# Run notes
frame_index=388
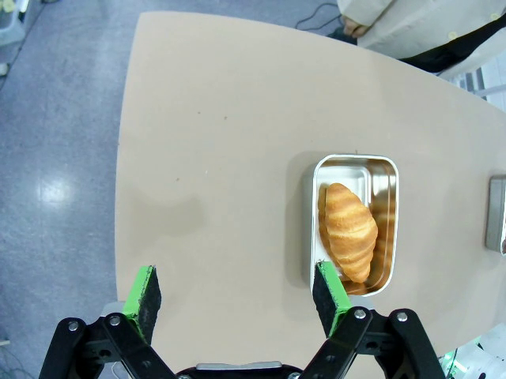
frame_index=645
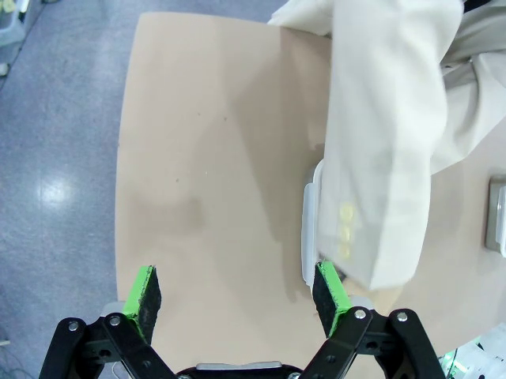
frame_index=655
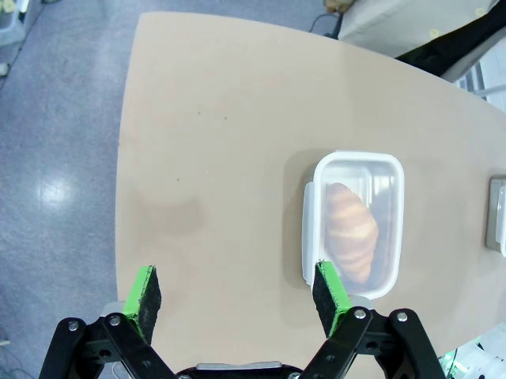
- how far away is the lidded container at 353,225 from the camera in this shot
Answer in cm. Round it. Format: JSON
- {"value_cm": 40}
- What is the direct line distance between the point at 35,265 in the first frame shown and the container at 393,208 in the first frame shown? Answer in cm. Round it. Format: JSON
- {"value_cm": 141}
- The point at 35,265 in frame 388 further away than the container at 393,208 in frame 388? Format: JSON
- {"value": true}
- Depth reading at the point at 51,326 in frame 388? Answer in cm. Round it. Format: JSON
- {"value_cm": 106}
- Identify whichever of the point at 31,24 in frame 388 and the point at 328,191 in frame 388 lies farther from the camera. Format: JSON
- {"value": "point at 31,24 in frame 388"}
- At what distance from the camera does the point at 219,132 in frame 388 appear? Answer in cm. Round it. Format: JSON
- {"value_cm": 35}
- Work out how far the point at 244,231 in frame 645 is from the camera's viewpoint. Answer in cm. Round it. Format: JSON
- {"value_cm": 36}
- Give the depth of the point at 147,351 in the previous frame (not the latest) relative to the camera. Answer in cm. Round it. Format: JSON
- {"value_cm": 8}
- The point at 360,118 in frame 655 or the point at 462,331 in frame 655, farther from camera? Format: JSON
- {"value": "point at 462,331 in frame 655"}
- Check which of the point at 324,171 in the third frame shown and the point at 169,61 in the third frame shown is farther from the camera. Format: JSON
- {"value": "point at 324,171 in the third frame shown"}
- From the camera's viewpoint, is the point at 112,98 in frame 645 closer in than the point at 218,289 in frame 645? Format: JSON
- {"value": false}
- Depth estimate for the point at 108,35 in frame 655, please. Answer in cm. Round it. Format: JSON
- {"value_cm": 105}
